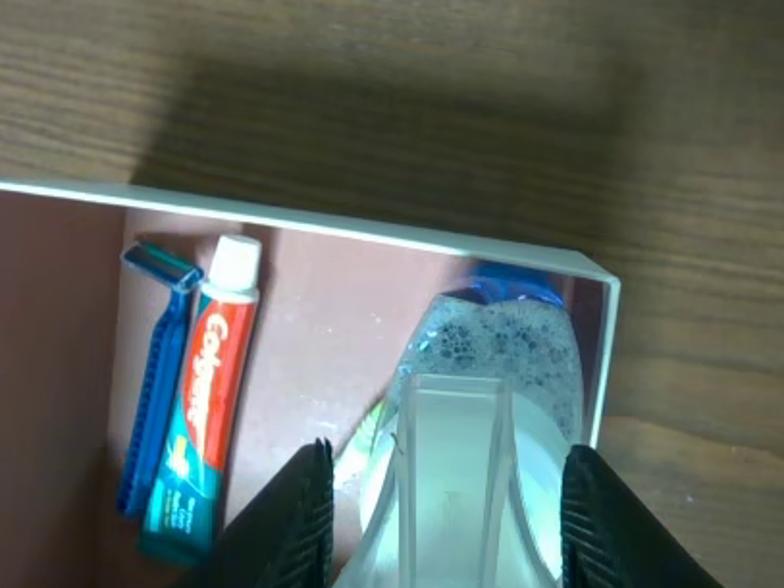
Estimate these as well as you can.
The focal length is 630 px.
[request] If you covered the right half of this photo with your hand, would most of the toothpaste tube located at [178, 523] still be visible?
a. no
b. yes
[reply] b
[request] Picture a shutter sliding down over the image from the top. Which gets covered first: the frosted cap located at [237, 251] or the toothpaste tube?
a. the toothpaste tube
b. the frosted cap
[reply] b
